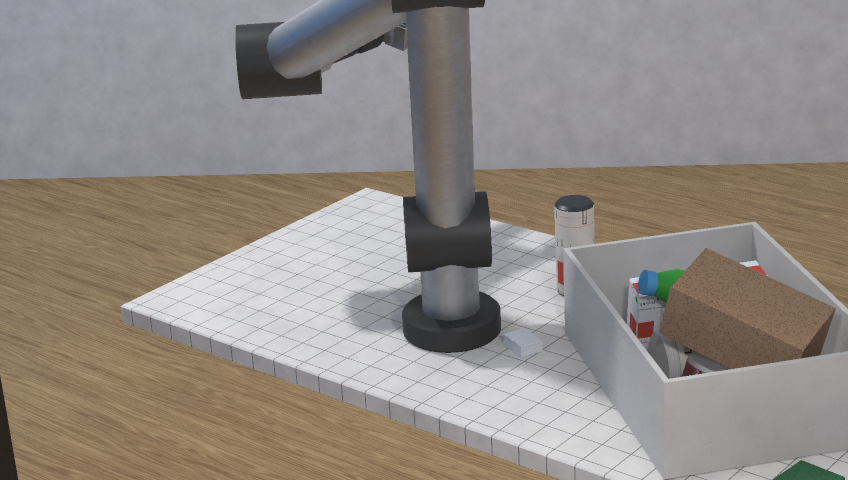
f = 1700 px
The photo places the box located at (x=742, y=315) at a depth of 1.89m.
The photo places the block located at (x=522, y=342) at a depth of 2.16m.
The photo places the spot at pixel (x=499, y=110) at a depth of 4.88m.
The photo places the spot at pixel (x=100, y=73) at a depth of 4.94m.
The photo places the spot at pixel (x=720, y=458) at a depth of 1.87m.
